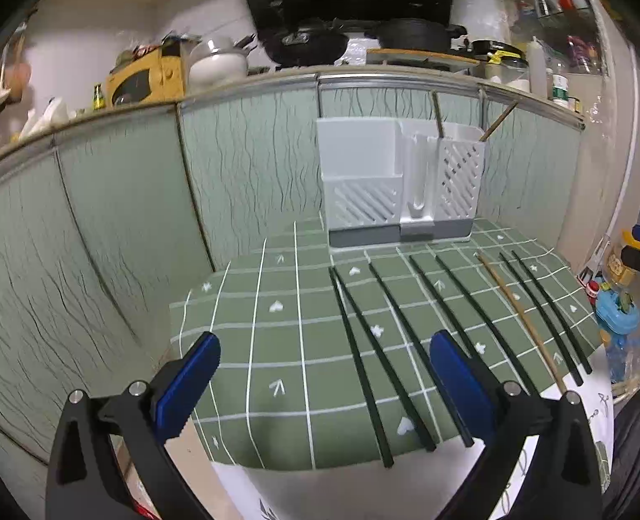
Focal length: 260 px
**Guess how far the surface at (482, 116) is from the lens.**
about 51.0 cm

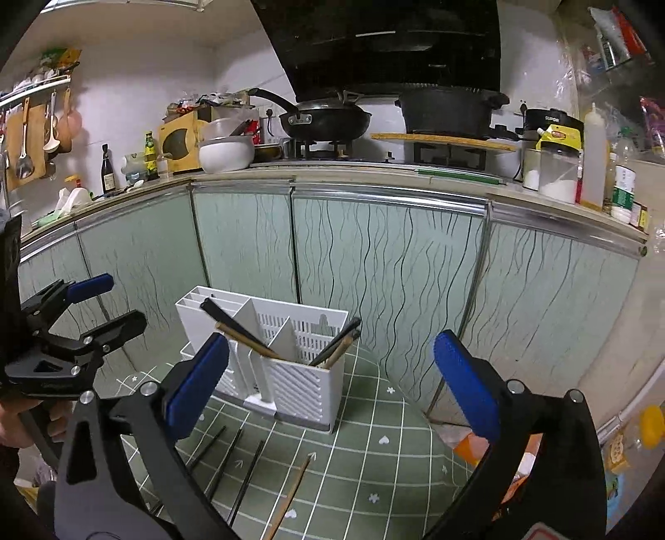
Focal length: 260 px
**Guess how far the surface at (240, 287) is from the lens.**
about 85.6 cm

